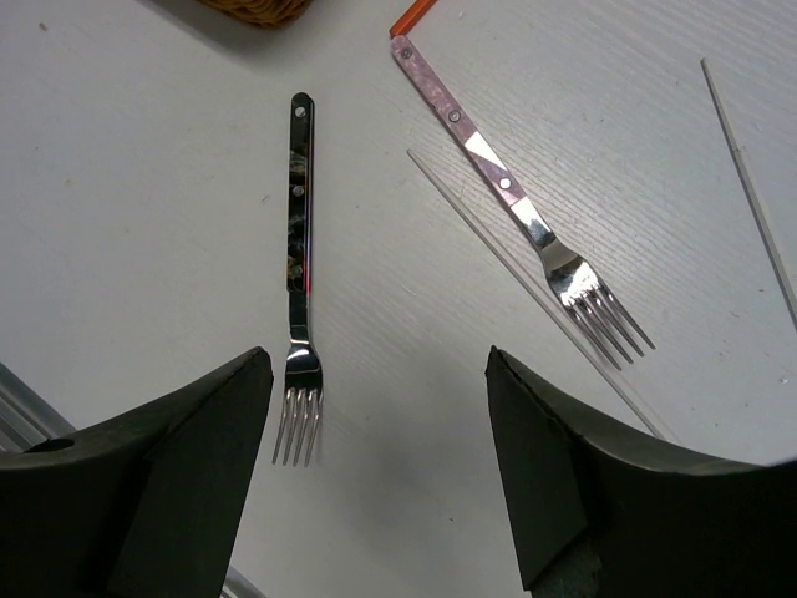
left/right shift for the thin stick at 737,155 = right 177 millimetres
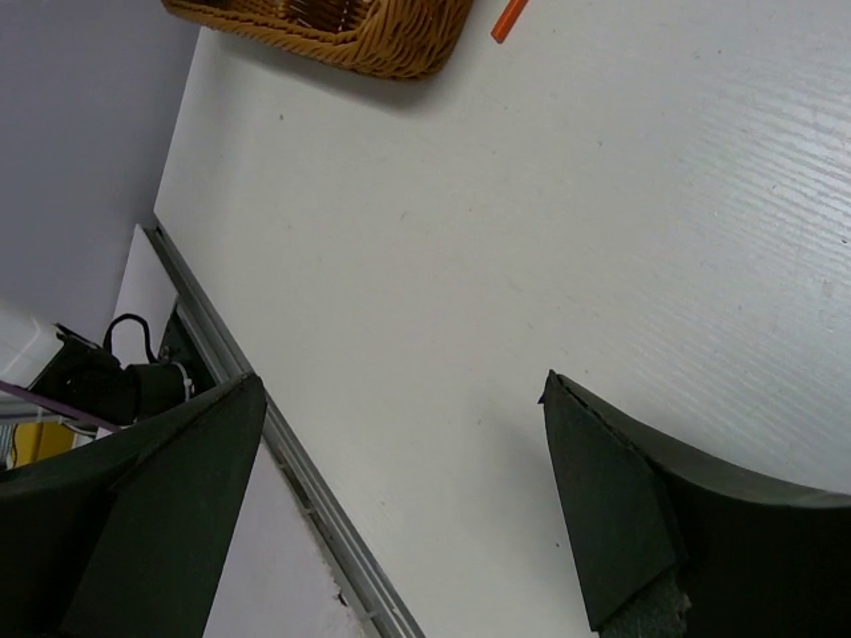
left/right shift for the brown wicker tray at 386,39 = left 17 millimetres
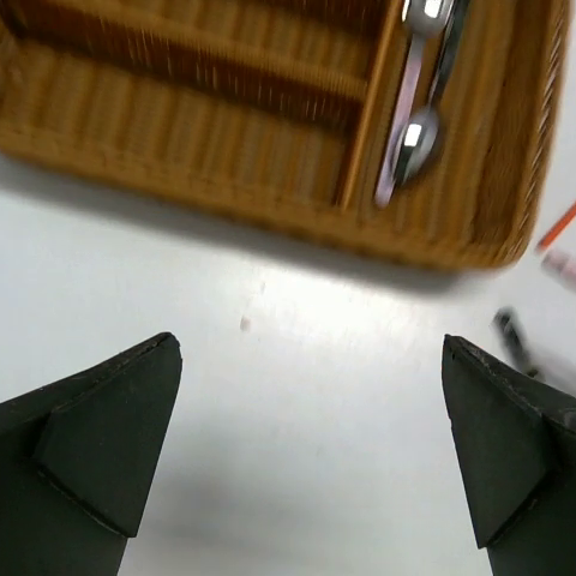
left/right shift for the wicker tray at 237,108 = left 64 millimetres
